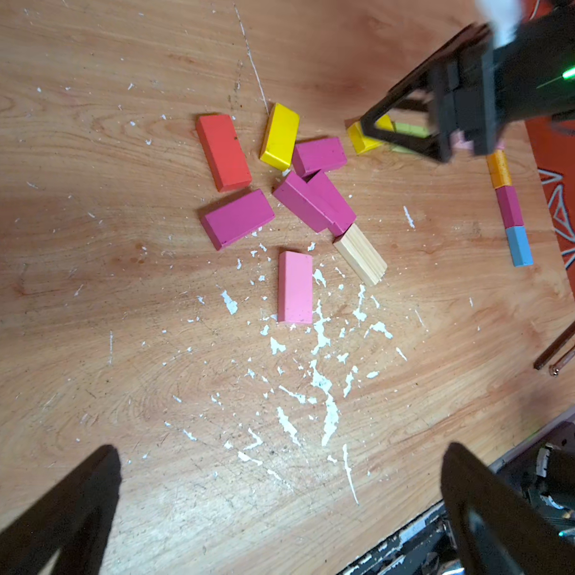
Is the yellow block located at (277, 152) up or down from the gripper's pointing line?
In gripper coordinates, the vertical direction toward the yellow block located at (277, 152) is up.
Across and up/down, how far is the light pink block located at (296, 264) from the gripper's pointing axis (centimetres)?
Move the gripper 1.5cm to the right and 3.4cm down.
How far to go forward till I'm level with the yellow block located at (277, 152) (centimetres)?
Still 26.1cm.
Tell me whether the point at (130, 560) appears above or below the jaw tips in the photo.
The point at (130, 560) appears below the jaw tips in the photo.
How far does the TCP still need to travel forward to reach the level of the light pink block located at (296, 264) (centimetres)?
Estimated 20.4cm.
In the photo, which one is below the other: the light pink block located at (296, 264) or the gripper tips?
In the photo, the gripper tips are below the light pink block located at (296, 264).
